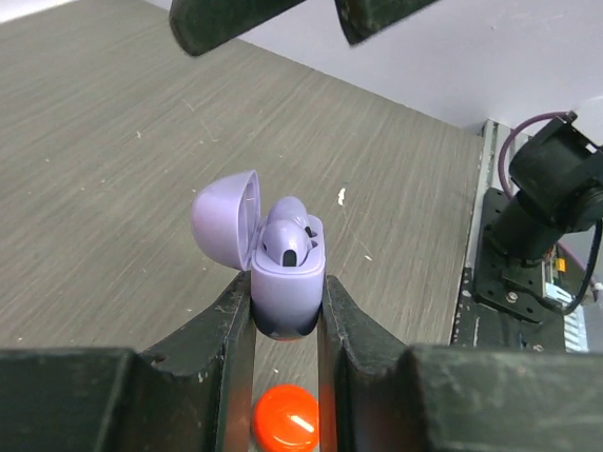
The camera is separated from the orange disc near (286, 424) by 10.7 in.
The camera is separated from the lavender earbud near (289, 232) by 4.4 in.
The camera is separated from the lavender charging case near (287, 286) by 4.2 in.
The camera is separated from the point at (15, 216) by 14.1 in.
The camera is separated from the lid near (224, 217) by 4.2 in.
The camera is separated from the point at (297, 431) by 10.6 in.
